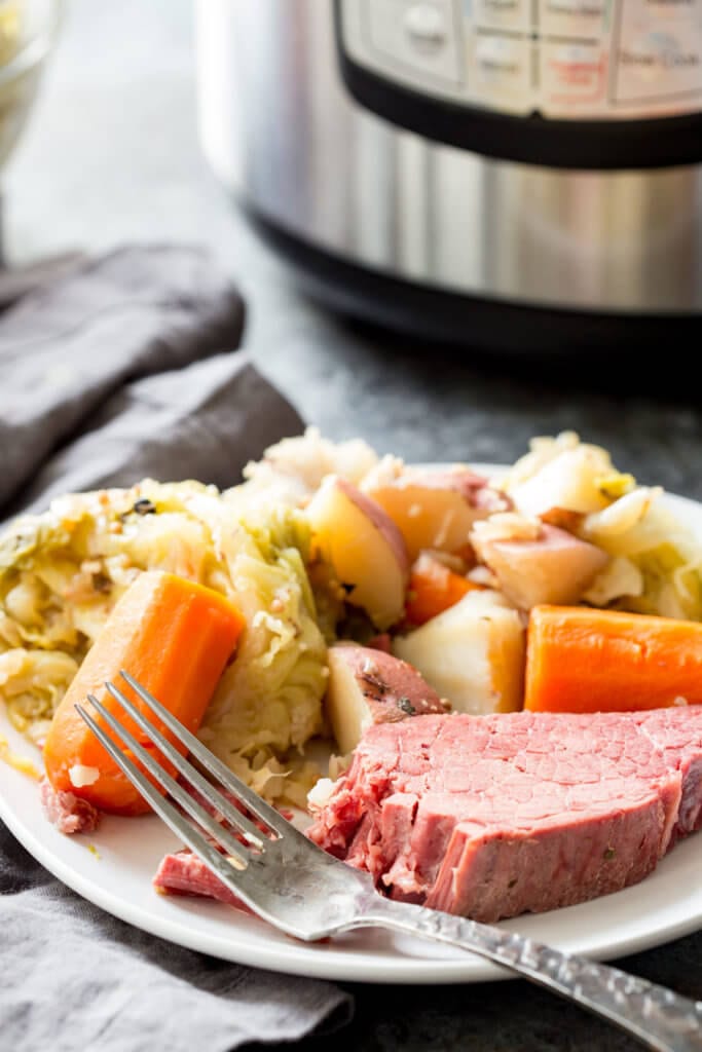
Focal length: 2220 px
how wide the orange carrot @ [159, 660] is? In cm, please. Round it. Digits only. 4
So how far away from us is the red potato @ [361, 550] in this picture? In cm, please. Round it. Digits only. 66
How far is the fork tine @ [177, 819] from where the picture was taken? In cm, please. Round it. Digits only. 56
